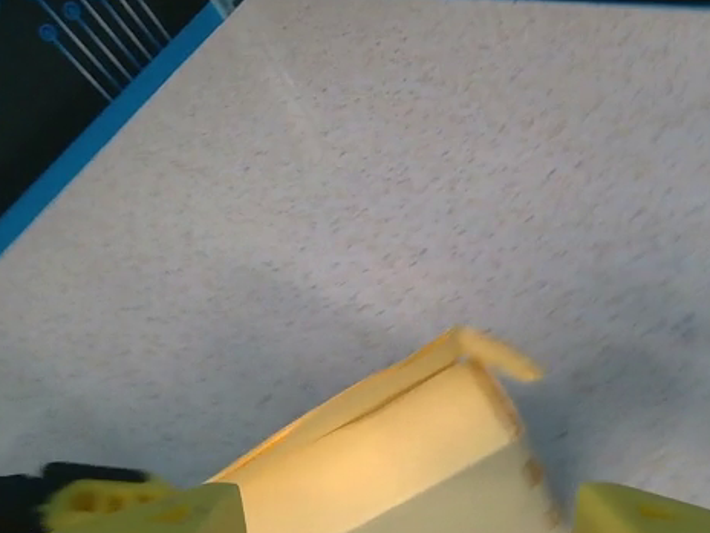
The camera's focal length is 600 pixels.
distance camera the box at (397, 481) 20.0 centimeters
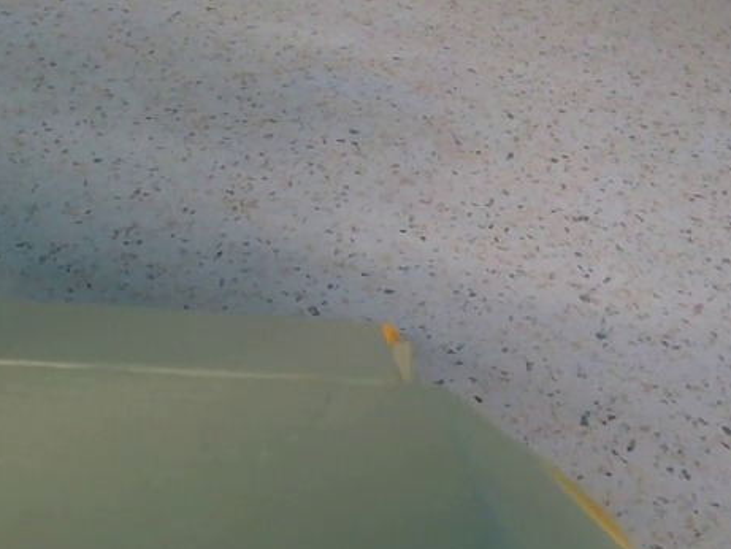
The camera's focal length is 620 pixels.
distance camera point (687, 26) 38.1 centimeters
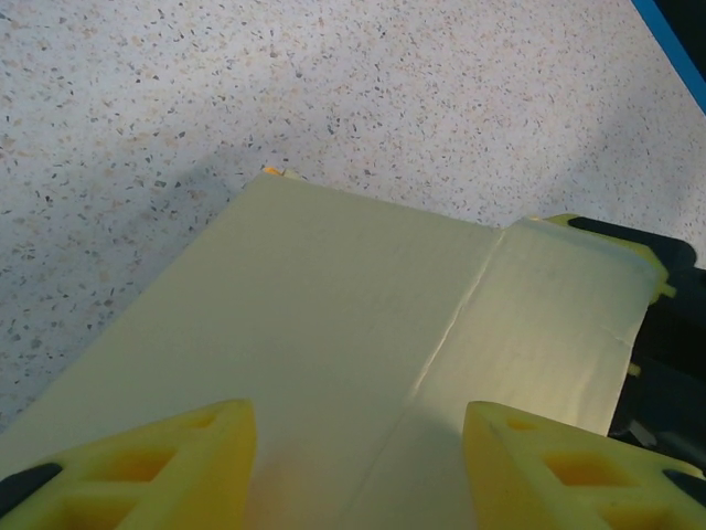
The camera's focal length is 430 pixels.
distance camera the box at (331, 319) 12.6 centimeters
